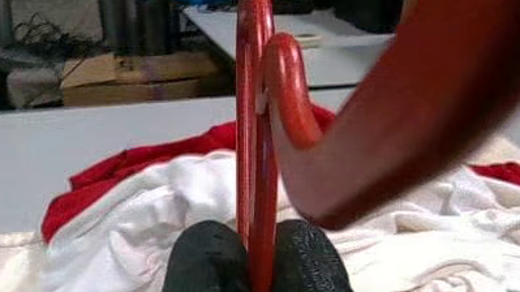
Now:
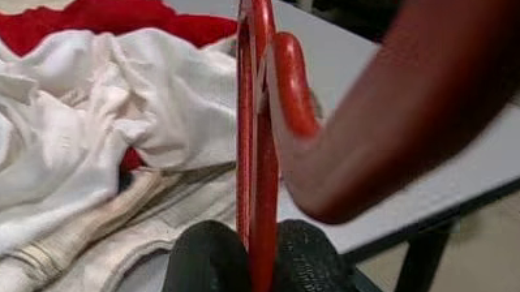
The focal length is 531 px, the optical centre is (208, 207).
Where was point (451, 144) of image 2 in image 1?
on the gripper
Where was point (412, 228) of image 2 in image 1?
out of view
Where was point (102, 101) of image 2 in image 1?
out of view
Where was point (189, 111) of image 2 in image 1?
out of view
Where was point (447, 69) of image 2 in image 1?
on the gripper
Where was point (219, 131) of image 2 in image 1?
out of view
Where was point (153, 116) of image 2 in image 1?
out of view
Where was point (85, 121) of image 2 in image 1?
out of view
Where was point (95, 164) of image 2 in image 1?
out of view
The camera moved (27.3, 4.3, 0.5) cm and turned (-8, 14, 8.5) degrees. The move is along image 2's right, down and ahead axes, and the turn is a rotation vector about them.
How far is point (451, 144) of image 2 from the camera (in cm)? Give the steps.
Same point in image 1: it moves with the camera, so can't triangulate
Depth ≈ 4.6 cm
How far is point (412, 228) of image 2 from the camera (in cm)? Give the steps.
Same point in image 1: out of view, so can't triangulate
Depth ≈ 31.1 cm
